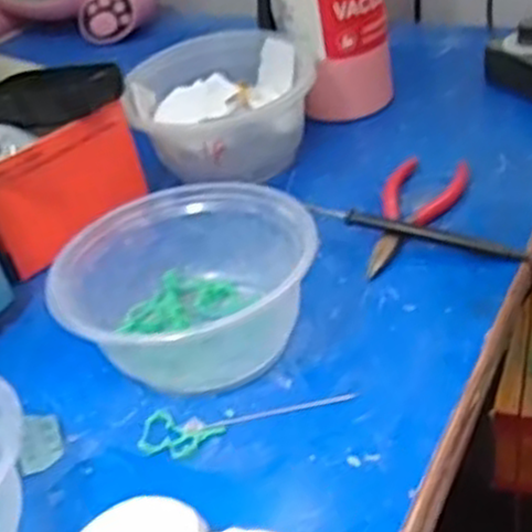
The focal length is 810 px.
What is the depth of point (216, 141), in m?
0.55
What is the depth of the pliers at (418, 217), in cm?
52.0
